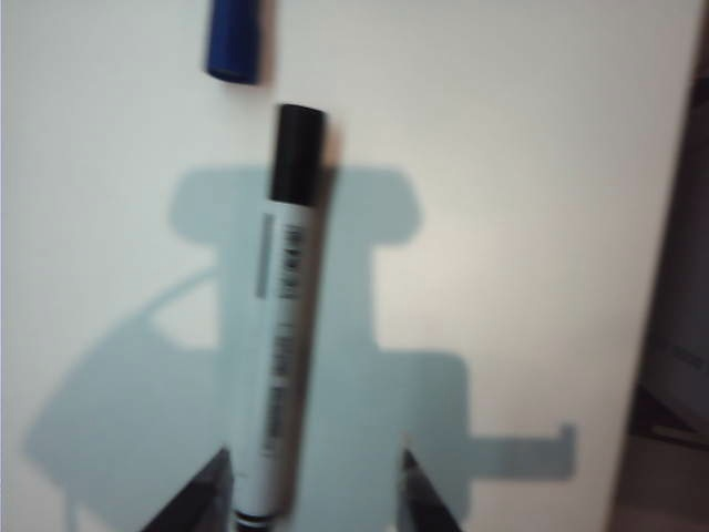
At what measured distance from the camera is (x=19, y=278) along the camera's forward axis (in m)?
0.183

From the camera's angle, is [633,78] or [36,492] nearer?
[633,78]

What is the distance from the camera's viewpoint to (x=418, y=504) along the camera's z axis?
0.081m

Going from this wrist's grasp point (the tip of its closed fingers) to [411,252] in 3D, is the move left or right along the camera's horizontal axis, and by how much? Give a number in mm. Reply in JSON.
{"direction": "right", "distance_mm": 26}

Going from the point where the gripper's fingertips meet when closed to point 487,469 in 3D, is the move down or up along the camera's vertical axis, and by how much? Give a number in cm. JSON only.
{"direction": "down", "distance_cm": 3.3}

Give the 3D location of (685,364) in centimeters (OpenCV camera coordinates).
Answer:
(30.5, 9.2, 48.0)

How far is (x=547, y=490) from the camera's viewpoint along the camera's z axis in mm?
176

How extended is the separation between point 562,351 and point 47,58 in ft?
0.677

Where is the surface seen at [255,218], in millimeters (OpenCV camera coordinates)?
(-38, -17, 176)

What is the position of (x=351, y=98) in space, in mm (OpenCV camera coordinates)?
(-4, -58, 172)

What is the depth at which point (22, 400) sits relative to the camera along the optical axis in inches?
7.31

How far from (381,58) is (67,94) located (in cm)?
11.1

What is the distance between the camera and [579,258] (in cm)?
17.0

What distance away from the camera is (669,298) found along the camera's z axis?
52.1 centimetres

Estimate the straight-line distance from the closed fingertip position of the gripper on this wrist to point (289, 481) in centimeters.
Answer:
9.7

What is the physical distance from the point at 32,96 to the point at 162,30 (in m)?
0.052

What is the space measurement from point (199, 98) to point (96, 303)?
0.082 metres

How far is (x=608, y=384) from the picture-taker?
17.2 cm

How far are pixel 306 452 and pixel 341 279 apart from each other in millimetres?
64

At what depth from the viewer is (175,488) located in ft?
0.604

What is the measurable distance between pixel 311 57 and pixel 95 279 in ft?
0.359

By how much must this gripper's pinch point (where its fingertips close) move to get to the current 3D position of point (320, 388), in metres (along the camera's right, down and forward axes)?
(-0.006, 0.005, 0.084)

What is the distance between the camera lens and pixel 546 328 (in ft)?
0.566
